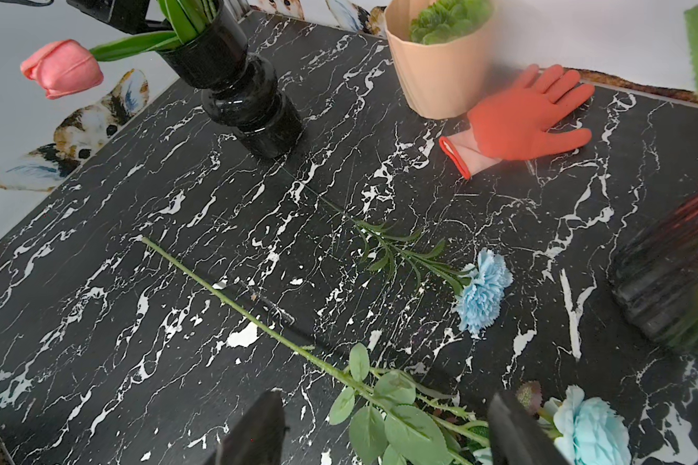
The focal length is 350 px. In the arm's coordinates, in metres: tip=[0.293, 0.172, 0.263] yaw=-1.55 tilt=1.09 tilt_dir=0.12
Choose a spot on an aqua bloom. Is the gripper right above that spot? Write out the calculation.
Aqua bloom: pixel (479, 300)
Going straight down, the gripper lands at: (439, 452)
Error right in the image ≈ 0.044 m
Error up in the image ≈ 0.107 m
Image right, in the arm's axes = (cos(yaw), sin(yaw)) = (cos(-1.55), sin(-1.55)) = (0.021, -1.000)
Image up, in the arm's axes = (-sin(yaw), cos(yaw)) = (1.000, 0.021)
Move = error right * image right + error up * image up = 0.044 * (0.021, -1.000) + 0.107 * (1.000, 0.021) = (0.108, -0.042) m
Goal = tip + move = (0.293, 0.172) + (0.108, -0.042) = (0.401, 0.130) m
Length of the move = sqrt(0.108^2 + (-0.042)^2) = 0.116 m
Lined up (within 0.02 m)? 0.116 >= 0.02, so no
